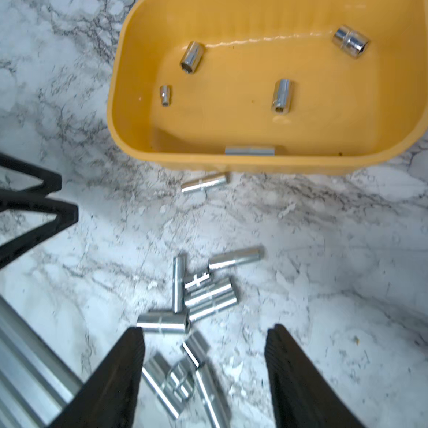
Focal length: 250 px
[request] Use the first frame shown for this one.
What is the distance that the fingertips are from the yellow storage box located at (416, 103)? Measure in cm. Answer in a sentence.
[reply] The yellow storage box located at (416, 103) is 19.2 cm away.
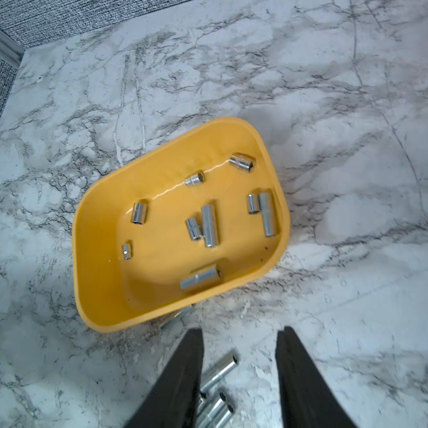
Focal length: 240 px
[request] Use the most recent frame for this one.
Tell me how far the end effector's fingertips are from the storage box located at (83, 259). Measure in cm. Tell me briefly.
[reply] About 26.0 cm straight-line.
